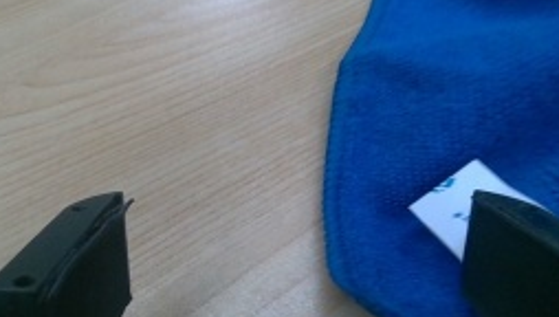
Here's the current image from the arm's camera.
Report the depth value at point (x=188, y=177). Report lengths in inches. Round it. 6 in
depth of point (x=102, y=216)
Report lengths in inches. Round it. 3 in
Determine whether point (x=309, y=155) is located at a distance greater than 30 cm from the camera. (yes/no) No
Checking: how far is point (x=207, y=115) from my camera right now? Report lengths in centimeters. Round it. 16 cm
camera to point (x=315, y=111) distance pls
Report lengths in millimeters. 159 mm
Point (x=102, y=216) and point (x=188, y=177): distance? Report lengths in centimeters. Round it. 6 cm
